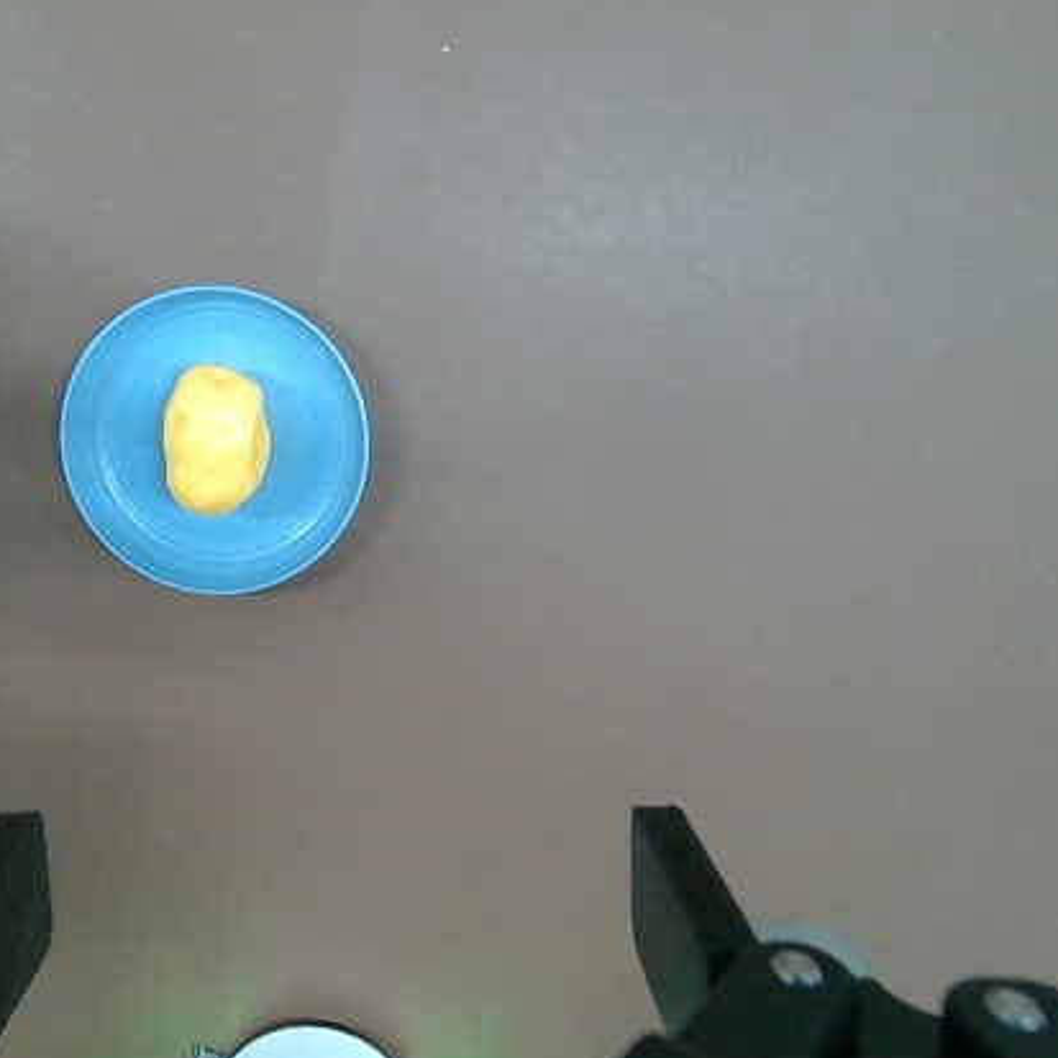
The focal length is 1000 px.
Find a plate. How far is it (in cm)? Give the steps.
Position in the image: (249, 549)
Endpoints: (60, 440), (367, 440)
Span in the image = 367 - 60 = 307 px
Real span ≈ 19.9 cm
Distance from the camera = focal length * real span / span in the image = 1000 * 19.9 / 307 = 64.8 cm
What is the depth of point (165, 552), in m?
0.657
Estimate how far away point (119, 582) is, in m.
0.678
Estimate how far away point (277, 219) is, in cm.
63.3
